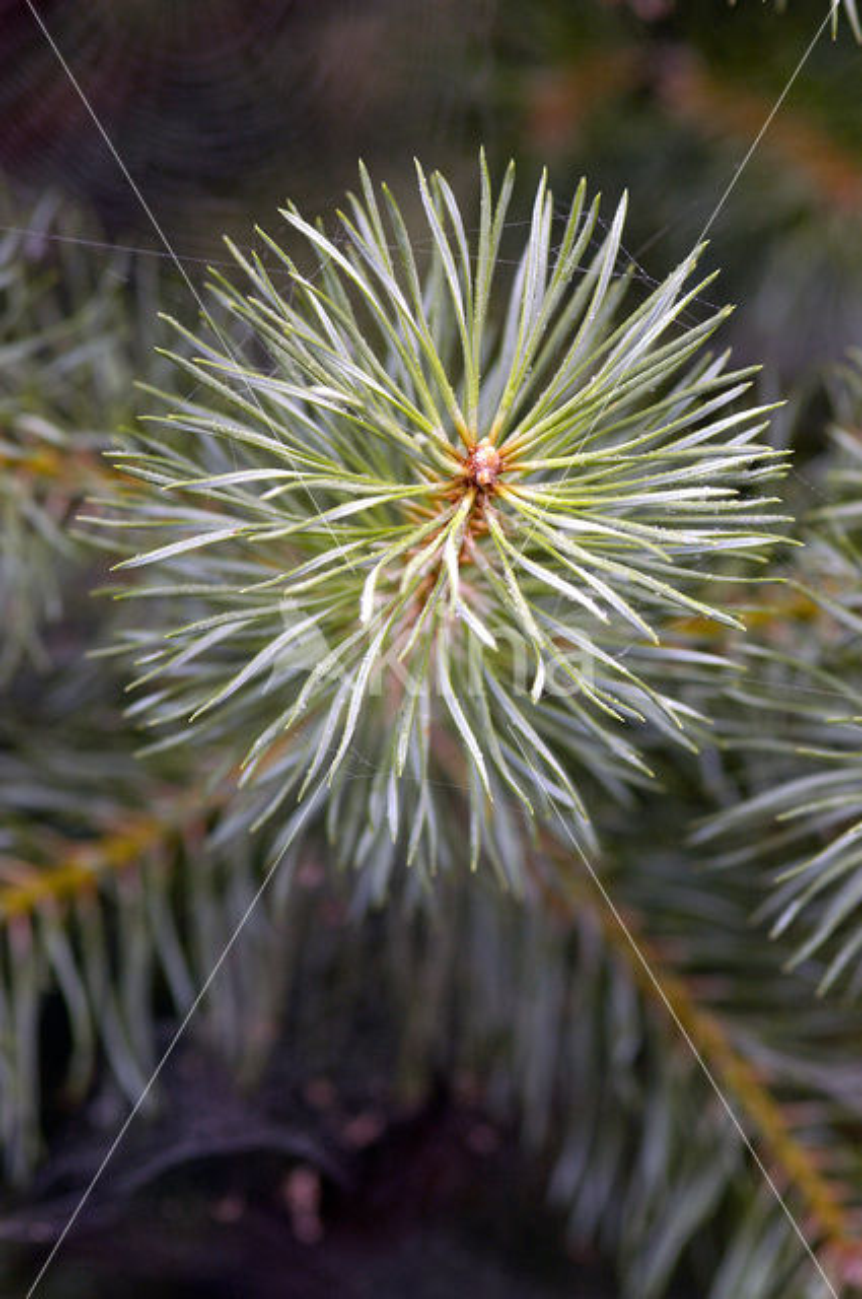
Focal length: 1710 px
In reality, the pine branch at (441, 520) is 80 millimeters wide.
In this image, the depth of the pine branch at (441, 520) is roughly 180 millimeters.
